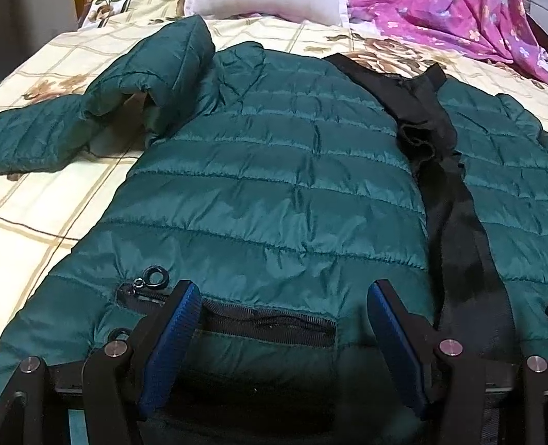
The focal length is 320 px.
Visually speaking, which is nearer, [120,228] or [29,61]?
[120,228]

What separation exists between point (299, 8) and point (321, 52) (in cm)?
30.3

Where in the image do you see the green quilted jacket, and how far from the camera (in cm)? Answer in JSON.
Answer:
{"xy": [275, 177], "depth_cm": 20.7}

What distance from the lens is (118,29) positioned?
0.562 metres

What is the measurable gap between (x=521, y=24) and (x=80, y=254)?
1165 mm

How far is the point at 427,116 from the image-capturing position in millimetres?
268

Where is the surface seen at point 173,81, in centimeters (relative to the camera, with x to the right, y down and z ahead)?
(-7.7, -10.6, 21.6)

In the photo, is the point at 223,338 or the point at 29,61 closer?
the point at 223,338

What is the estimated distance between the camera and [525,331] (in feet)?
0.435

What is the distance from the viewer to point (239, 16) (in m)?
0.656

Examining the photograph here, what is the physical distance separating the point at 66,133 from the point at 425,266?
29.5 centimetres

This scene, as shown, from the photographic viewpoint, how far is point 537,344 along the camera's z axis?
0.414 ft

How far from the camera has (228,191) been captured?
196 mm

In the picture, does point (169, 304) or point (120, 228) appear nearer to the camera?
point (169, 304)

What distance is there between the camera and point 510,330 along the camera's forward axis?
134mm

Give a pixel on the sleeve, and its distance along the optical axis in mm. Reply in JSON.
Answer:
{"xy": [43, 136], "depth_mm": 258}

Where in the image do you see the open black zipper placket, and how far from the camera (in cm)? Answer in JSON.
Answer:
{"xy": [454, 218], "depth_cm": 18.6}

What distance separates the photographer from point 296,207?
0.189 m

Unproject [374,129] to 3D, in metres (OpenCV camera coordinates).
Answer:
(0.091, -0.085, 0.270)

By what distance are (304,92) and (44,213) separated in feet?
0.910
